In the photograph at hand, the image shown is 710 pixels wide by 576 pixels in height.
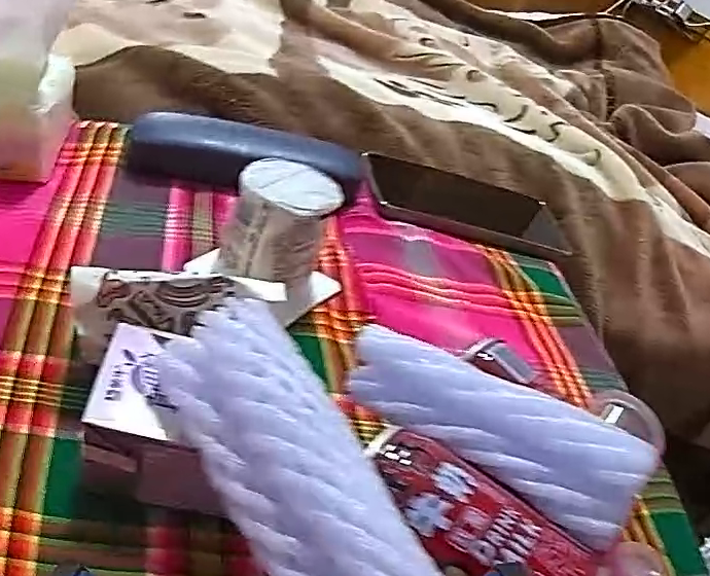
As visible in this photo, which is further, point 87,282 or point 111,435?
point 87,282

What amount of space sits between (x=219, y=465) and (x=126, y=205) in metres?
0.222

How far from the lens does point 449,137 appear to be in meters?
0.670

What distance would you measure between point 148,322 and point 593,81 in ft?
4.558

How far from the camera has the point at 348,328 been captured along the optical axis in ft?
1.006

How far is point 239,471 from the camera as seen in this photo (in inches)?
5.97

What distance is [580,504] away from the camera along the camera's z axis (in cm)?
18.1

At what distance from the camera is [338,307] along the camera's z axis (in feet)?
1.044

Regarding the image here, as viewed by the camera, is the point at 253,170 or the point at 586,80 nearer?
the point at 253,170

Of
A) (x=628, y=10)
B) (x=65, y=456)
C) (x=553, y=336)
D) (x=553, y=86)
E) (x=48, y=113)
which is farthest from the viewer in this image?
(x=628, y=10)

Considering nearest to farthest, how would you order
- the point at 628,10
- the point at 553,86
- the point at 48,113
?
the point at 48,113, the point at 553,86, the point at 628,10

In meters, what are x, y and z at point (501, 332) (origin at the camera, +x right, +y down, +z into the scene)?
(0.082, 0.023, 0.349)

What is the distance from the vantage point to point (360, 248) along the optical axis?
368 mm

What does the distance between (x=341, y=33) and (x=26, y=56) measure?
0.761 m

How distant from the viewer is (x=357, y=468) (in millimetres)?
153

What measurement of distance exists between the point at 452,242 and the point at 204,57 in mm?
405

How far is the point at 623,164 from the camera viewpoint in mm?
798

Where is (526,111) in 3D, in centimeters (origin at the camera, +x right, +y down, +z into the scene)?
(25.2, -26.5, 88.7)

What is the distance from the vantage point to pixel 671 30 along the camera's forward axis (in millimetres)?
1716

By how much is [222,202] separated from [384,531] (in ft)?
0.861

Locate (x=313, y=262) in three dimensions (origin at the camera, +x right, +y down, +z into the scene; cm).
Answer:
(-2.0, -1.2, 31.0)

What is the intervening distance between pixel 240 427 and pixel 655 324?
687 millimetres

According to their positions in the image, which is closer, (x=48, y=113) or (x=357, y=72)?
(x=48, y=113)
